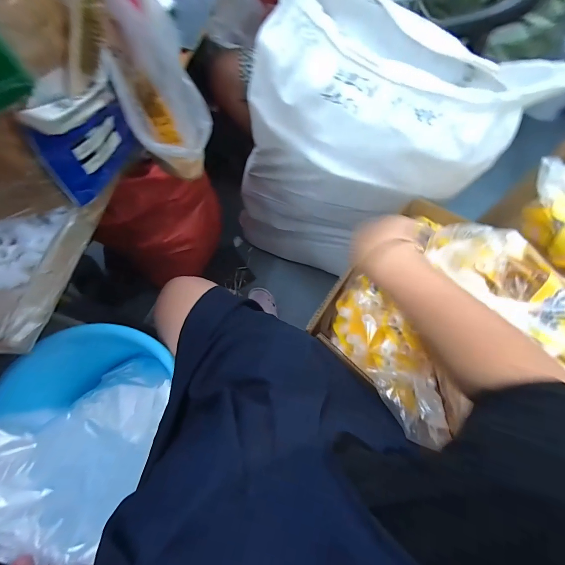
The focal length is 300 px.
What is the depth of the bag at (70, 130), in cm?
39.6
